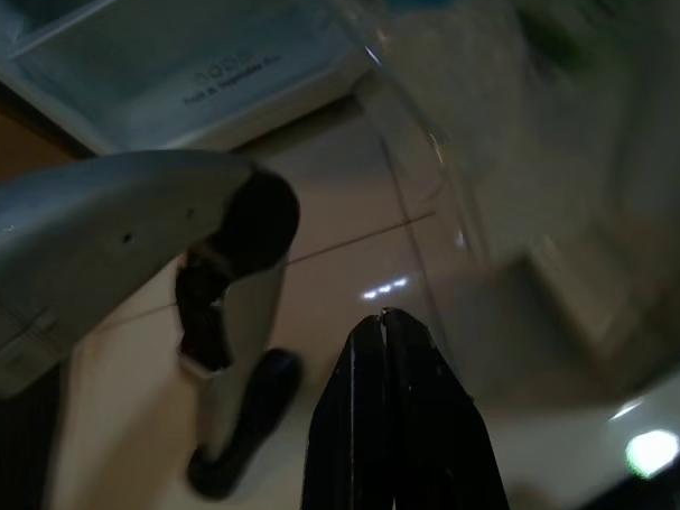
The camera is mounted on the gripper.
What's the camera depth reading for the silver robot limb at (134, 241)?
(1) 26.4 cm (2) 49.8 cm
1
How far into the scene is the surface at (432, 281), counting from the camera?
(1) 231.5 cm (2) 57.4 cm (3) 115.3 cm
2
If you measured straight from the surface at (324, 409) to the silver robot limb at (134, 241) with a ruler, what would you get?
(1) 22.1 cm (2) 7.9 cm (3) 13.2 cm
1
Measure the straight-line distance from the surface at (348, 246) to the surface at (221, 367).
(1) 28.3 cm (2) 90.9 cm (3) 50.7 cm
1
